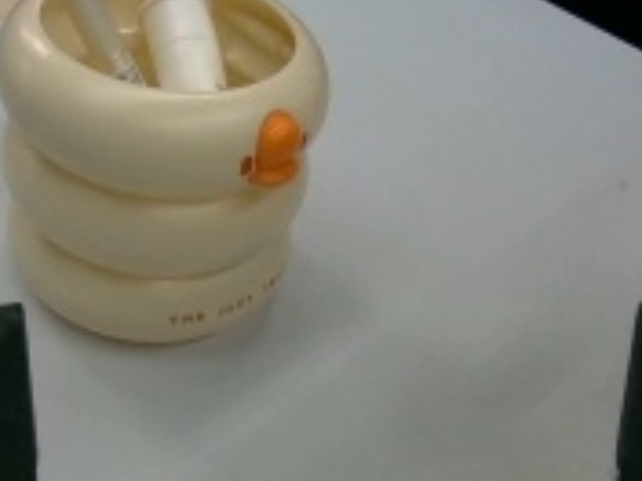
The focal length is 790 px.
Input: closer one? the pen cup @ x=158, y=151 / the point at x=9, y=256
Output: The pen cup @ x=158, y=151.
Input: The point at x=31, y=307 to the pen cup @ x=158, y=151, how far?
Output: 99 mm.
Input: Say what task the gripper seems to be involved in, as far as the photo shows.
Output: Possibly handling a cup or its contents; unclear
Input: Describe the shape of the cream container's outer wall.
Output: Round, like three stacked rings
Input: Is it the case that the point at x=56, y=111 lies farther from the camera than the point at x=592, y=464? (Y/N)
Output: N.
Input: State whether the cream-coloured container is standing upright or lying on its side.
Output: Standing upright
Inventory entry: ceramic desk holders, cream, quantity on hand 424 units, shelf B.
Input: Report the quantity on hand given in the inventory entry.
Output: The quantity on hand is 424 units.
